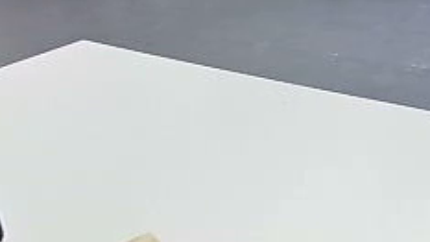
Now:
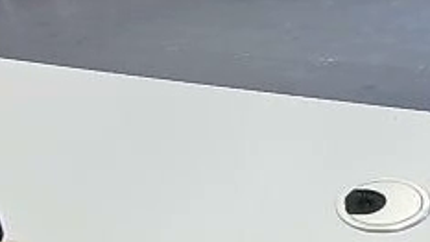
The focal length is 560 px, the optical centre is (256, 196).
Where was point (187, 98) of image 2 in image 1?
[296, 103]
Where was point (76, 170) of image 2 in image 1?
[184, 169]
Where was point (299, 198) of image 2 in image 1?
[423, 223]
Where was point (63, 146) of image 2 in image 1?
[171, 143]
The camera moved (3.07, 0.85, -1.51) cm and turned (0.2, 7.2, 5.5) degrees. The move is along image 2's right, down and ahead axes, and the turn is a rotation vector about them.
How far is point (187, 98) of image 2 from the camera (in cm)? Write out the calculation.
Same point in image 1: (296, 103)
Lens distortion: small
With the camera's turn undone = (296, 103) rotated by (-0.2, -7.2, -5.5) degrees = (217, 105)
Disparity in x = 217 - 187 = 30 px
Pixels from centre = 217 - 256 = -39 px
Depth = (focal length × move right - pixels from centre × move ahead) / disparity = (560 × 3.07 - (-39) × (-1.51)) / 30 = (1719.2 - 58.89) / 30 = 1660.31 / 30 = 55.3 cm
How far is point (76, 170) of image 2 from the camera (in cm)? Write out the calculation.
Same point in image 1: (184, 169)
Lens distortion: small
With the camera's turn undone = (184, 169) rotated by (-0.2, -7.2, -5.5) degrees = (109, 181)
Disparity in x = 109 - 76 = 33 px
Pixels from centre = 109 - 256 = -147 px
Depth = (focal length × move right - pixels from centre × move ahead) / disparity = (560 × 3.07 - (-147) × (-1.51)) / 33 = (1719.2 - 221.97) / 33 = 1497.23 / 33 = 45.4 cm
